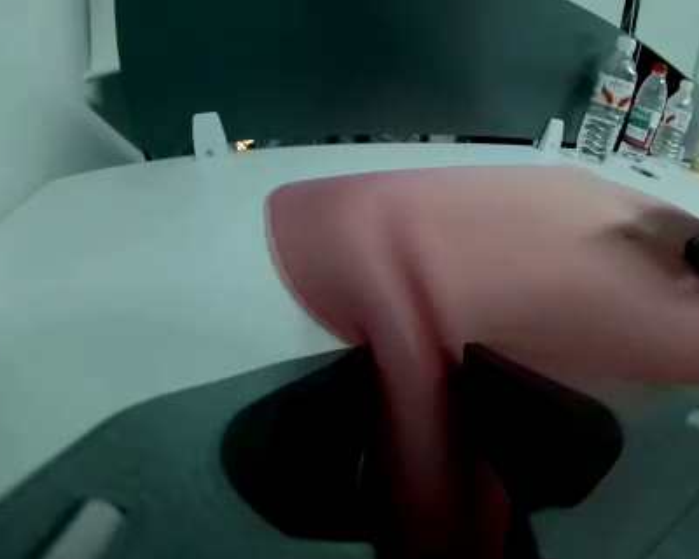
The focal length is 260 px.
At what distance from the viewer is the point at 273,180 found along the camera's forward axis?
0.26 meters

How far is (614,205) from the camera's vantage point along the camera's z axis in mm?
164

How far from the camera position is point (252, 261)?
0.581 feet

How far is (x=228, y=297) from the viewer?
15.6 centimetres

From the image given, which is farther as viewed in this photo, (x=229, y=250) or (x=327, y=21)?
(x=327, y=21)

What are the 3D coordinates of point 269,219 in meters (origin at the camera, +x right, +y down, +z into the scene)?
(-0.058, -0.041, 0.188)

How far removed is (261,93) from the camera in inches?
10.48

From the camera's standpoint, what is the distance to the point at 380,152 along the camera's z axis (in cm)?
30.3

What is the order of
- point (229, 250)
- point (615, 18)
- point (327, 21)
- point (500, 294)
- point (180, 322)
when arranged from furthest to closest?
point (615, 18) > point (327, 21) > point (229, 250) > point (180, 322) > point (500, 294)

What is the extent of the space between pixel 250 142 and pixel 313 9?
177 millimetres

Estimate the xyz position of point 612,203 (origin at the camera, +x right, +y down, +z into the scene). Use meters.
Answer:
(0.251, -0.063, 0.166)

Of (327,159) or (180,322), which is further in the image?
(327,159)

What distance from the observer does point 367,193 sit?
7.10 inches

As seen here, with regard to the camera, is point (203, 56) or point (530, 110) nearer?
point (203, 56)

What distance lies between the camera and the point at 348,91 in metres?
0.27

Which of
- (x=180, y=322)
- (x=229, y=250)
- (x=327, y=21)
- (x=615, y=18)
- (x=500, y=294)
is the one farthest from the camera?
(x=615, y=18)

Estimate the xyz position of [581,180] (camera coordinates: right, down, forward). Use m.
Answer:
(0.248, -0.099, 0.200)

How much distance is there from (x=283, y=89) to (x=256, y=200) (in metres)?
0.15

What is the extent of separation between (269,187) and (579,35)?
1.628ft

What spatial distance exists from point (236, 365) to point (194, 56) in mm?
322

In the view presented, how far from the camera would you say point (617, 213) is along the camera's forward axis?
154 mm

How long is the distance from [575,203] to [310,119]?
313mm

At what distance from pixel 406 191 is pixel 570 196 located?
157mm
